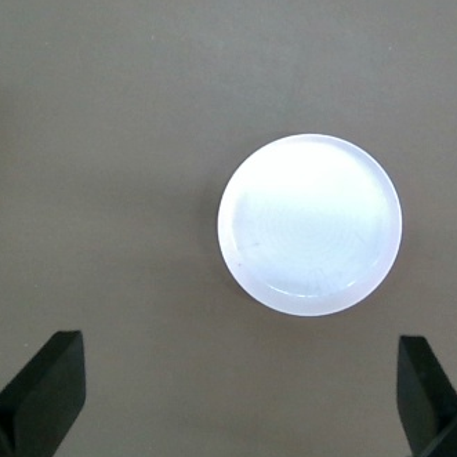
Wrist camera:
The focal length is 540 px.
* **end effector approach offset of the plate near x=309, y=224:** 37.7 centimetres.
* **the plate near x=309, y=224 left or right of hand:** Right.
